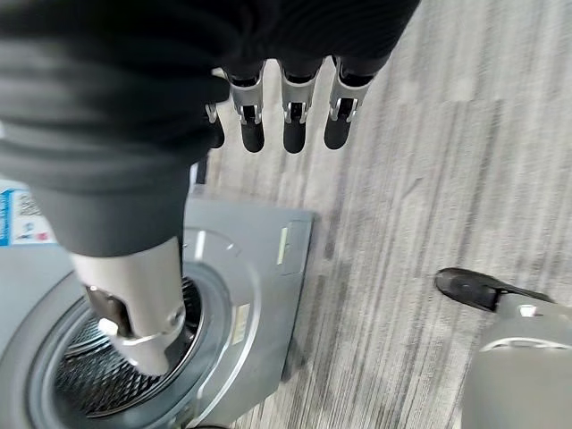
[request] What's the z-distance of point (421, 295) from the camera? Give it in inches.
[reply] Approximately 23.9 inches
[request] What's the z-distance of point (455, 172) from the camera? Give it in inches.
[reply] Approximately 22.7 inches
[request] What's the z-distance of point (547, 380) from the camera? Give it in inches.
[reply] Approximately 9.4 inches
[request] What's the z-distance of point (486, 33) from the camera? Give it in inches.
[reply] Approximately 21.8 inches
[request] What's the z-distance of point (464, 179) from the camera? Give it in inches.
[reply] Approximately 22.4 inches
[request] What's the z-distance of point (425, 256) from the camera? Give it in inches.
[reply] Approximately 23.8 inches
